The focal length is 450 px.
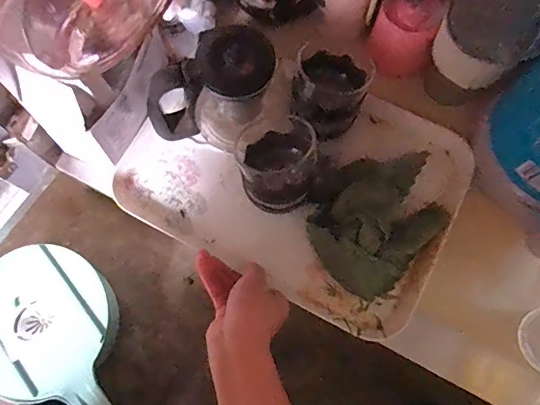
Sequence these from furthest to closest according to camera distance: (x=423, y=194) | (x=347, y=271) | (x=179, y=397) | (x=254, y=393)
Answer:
(x=179, y=397) → (x=423, y=194) → (x=347, y=271) → (x=254, y=393)

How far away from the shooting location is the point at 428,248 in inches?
18.80

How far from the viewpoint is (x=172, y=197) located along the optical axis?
1.656 feet

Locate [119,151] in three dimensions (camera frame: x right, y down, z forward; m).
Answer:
(-0.163, -0.056, 0.487)

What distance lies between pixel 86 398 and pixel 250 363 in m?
0.25

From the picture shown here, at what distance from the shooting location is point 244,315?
39.1cm

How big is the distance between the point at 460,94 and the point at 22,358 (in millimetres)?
585

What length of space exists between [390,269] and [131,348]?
0.35m

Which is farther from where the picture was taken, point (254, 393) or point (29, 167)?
point (29, 167)

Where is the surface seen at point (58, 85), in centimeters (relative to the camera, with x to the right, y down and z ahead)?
(-22.4, -12.4, 47.2)

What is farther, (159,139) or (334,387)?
(334,387)

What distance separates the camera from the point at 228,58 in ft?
1.40

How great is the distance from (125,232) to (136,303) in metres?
0.10

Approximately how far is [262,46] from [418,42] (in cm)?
20.0

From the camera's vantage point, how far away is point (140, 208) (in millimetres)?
501

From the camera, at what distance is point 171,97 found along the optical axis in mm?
534

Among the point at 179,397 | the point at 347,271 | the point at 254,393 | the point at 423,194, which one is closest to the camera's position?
the point at 254,393

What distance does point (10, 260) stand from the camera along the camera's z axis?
0.53m

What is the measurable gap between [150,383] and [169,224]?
22.7 centimetres

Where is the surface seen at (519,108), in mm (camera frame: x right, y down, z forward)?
(226, -85, 420)

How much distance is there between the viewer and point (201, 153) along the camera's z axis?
51.3 centimetres

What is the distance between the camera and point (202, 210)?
49.8cm

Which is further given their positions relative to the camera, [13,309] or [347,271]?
[13,309]
